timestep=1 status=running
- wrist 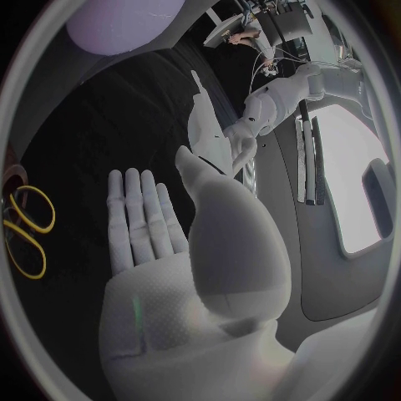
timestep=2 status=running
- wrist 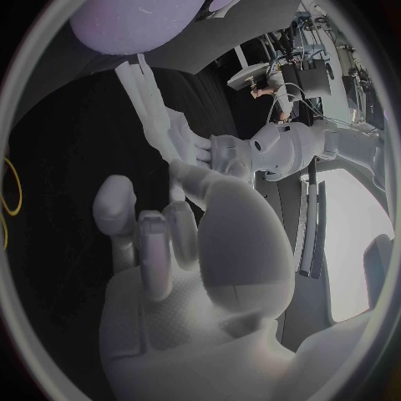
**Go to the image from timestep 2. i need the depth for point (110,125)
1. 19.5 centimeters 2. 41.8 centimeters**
2

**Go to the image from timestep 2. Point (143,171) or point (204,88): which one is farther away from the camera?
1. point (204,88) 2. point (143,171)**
1

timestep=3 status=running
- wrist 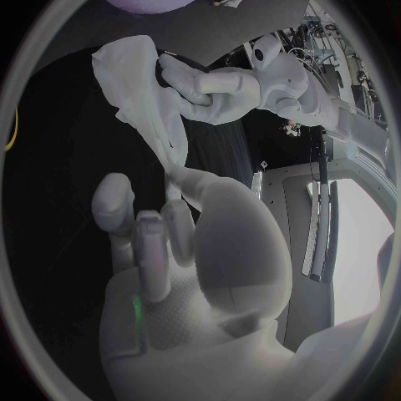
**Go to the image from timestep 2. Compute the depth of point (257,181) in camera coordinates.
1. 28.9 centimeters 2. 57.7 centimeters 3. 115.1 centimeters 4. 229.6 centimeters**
4

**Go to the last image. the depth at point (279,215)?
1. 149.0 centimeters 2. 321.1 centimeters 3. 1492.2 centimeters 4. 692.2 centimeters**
1

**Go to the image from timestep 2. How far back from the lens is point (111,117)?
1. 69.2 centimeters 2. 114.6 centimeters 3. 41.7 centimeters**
3

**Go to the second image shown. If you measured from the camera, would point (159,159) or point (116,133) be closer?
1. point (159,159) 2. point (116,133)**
2

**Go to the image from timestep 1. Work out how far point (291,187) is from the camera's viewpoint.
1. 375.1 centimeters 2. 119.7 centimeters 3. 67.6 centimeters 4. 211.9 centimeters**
2

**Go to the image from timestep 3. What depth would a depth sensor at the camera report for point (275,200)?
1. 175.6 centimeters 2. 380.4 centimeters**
1

